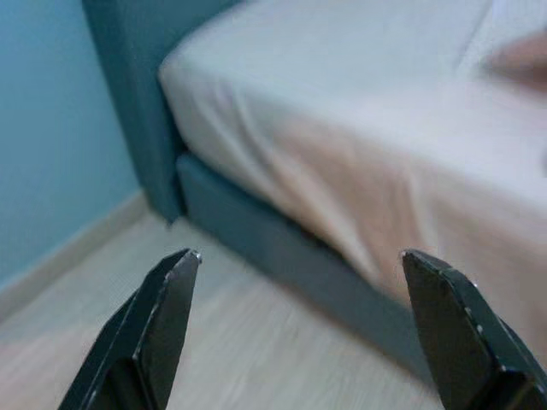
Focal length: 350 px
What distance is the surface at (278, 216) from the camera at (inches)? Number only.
23.5
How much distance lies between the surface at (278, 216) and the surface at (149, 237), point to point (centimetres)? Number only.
39.1
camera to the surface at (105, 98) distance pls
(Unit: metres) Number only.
0.609
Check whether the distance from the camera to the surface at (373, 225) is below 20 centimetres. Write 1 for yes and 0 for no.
0
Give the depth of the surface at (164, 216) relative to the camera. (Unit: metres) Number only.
0.857
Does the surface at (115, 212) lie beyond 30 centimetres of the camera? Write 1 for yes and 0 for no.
1
